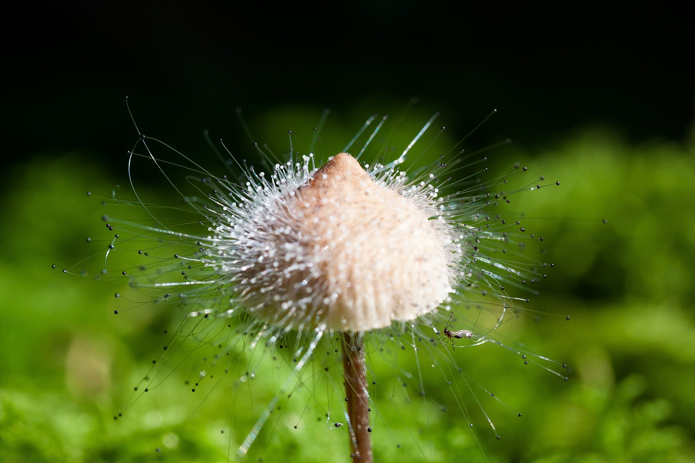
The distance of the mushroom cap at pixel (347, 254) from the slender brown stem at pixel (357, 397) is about one centimetre.
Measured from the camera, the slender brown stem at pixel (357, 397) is six centimetres away.
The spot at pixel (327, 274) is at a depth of five centimetres.
